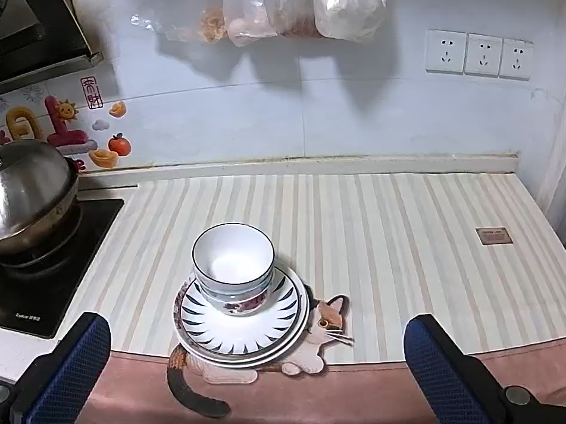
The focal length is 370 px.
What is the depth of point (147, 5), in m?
0.564
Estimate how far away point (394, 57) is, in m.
0.655
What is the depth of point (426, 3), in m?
0.569
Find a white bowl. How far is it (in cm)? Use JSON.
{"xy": [233, 258], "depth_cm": 53.6}
